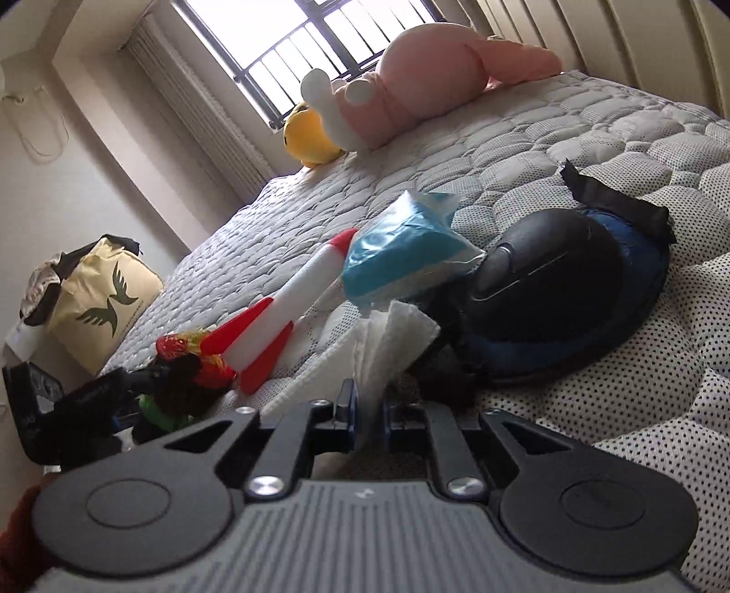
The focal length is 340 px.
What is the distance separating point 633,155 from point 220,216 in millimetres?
2377

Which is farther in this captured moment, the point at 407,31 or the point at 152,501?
the point at 407,31

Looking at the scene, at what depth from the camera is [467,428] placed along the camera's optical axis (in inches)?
3.24

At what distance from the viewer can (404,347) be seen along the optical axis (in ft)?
0.39

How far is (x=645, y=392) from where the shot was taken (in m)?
0.09

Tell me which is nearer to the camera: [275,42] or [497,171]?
[497,171]

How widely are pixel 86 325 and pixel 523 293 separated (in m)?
1.37

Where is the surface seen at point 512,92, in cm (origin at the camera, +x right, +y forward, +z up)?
(25.6, 46.9, 37.4)

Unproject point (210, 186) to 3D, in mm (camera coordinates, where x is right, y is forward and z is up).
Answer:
(-1101, 2138, 852)

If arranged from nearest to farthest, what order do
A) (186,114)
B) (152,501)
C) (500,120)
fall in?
(152,501) < (500,120) < (186,114)

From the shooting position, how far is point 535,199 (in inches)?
8.37

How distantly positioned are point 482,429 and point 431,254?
4.17 inches

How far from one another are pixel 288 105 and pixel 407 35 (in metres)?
1.81

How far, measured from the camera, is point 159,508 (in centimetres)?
4.3

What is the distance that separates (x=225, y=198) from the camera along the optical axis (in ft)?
7.35

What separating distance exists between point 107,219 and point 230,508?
2.06 m

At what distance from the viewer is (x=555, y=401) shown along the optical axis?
11.0 centimetres

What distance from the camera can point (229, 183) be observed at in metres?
2.22

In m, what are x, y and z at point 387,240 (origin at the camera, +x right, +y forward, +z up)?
(0.012, 0.186, 0.037)

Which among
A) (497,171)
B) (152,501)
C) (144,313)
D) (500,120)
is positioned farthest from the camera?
(144,313)

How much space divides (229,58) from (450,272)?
2.53m

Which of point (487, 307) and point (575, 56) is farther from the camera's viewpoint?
point (575, 56)

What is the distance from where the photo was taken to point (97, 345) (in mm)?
990
